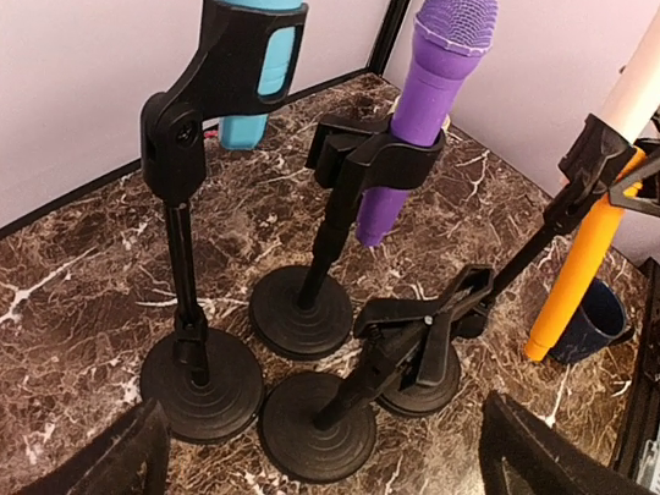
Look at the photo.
If the picture were reflected across its vertical centre line, is the orange microphone at pixel (x=576, y=281) then to the left or right of the purple microphone at pixel (x=433, y=80)? -> Left
To bring the orange microphone at pixel (x=576, y=281) and the gripper together by moving only the orange microphone at pixel (x=576, y=281), which way should it go in the camera view: right or left? -> Left
In the camera image, does the empty clip at pixel (x=423, y=318) fail to be on the gripper's left? -> Yes
If the camera wanted to lean toward the purple microphone at pixel (x=433, y=80), which way would it lean, right or left? -> Right
Plotting raw top-origin pixel (x, y) centers on a standard y-up chart, which point sits nearer the chart's top, the orange microphone at pixel (x=576, y=281) or the purple microphone at pixel (x=433, y=80)? -> The orange microphone
